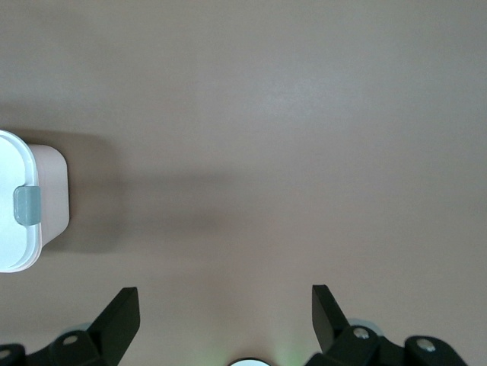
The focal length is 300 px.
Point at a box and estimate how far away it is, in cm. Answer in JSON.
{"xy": [30, 207], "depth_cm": 47.6}
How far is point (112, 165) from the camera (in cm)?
62.4
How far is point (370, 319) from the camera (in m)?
0.684
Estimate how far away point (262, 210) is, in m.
0.640
